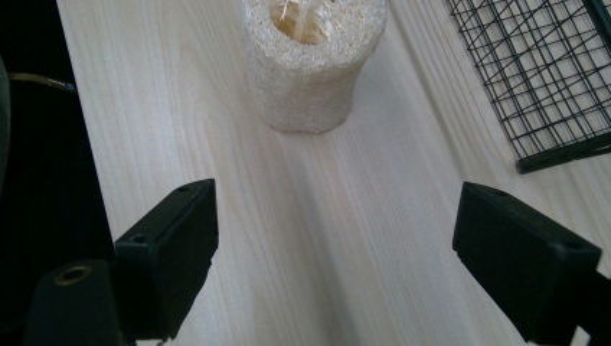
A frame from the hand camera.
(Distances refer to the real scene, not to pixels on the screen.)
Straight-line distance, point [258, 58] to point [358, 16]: 4 cm.
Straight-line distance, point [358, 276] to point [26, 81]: 35 cm.
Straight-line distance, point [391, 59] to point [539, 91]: 10 cm.
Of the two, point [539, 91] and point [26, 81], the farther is point [26, 81].
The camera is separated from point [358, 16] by 12 cm.
